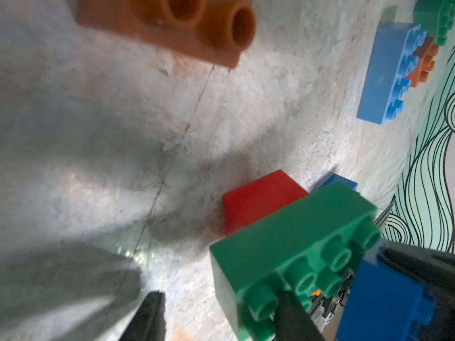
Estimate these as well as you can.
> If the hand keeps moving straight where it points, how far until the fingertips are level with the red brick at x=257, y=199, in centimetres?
3.5cm
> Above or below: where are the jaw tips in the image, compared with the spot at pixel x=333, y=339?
Above
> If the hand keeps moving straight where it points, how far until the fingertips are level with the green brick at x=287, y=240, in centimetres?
1.0cm
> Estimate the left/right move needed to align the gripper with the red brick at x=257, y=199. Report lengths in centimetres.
1.8cm right
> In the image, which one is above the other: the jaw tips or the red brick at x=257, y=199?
The red brick at x=257, y=199
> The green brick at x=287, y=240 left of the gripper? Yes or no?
No
